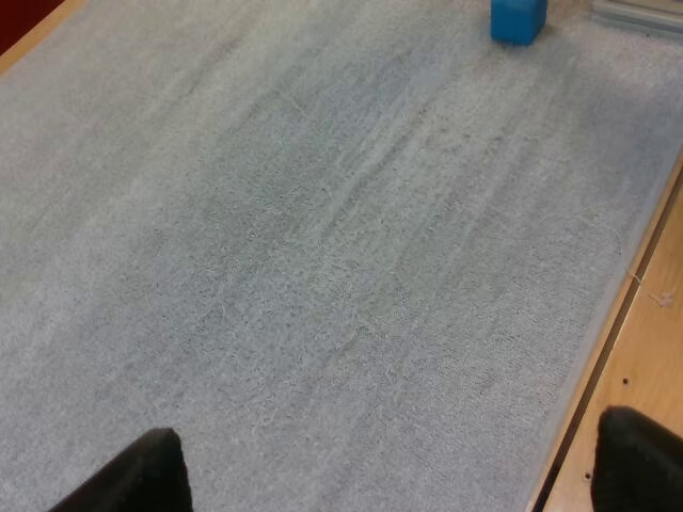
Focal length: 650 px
- hey which is further back, the point at (460, 409) or the point at (565, 152)
[A] the point at (565, 152)
[B] the point at (460, 409)
- A
- hey which is further back, the point at (503, 274) or the point at (178, 155)
[A] the point at (503, 274)
[B] the point at (178, 155)
- B
- The point at (491, 357) is how far from the camera?
[A] 69.8 cm
[B] 44.0 cm
[C] 110.6 cm
- B
- Say the depth of the point at (356, 339).
[A] 46.3 cm
[B] 32.0 cm
[C] 67.2 cm
[D] 22.0 cm
- A
- Say how far the point at (460, 409) is from the point at (565, 152).
[A] 23.6 cm
[B] 14.8 cm
- A
- The point at (525, 443) is how far from the camera?
[A] 87.2 cm
[B] 40.6 cm
- B
